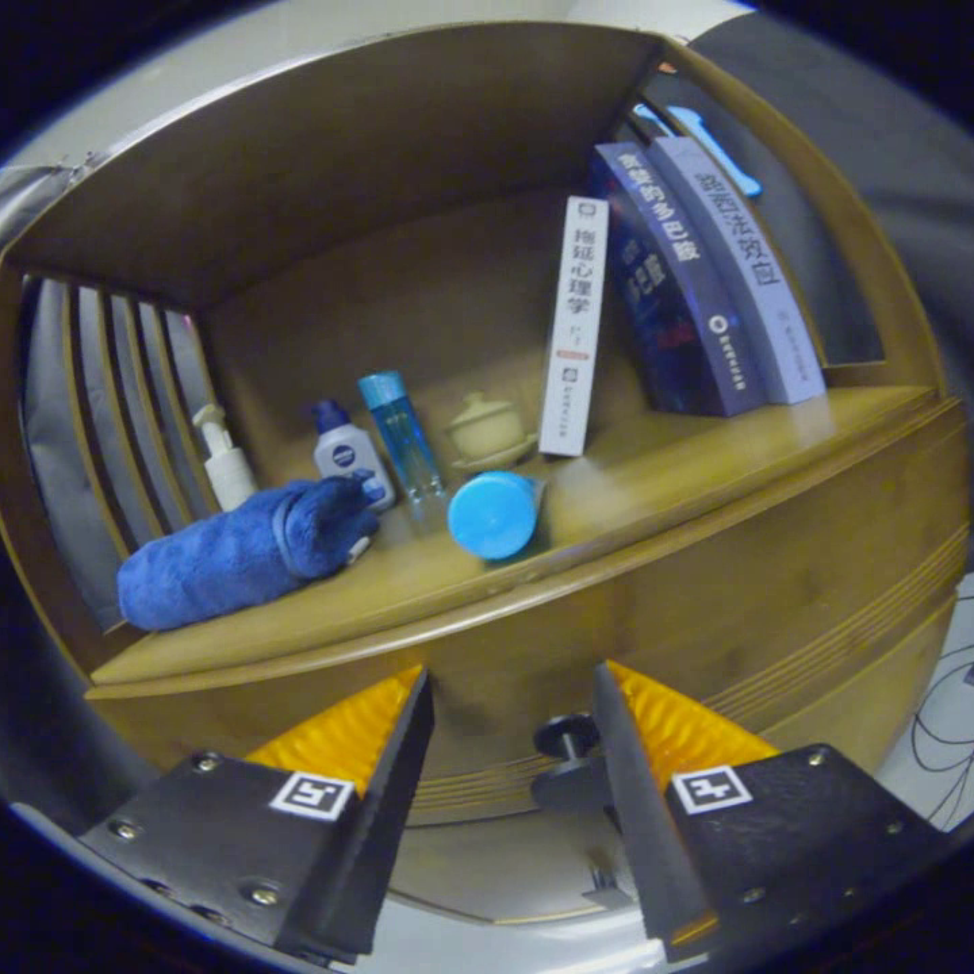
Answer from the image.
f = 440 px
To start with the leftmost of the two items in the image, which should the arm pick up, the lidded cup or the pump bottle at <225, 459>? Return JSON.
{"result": "the pump bottle"}
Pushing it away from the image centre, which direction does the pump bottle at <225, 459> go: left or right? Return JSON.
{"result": "left"}
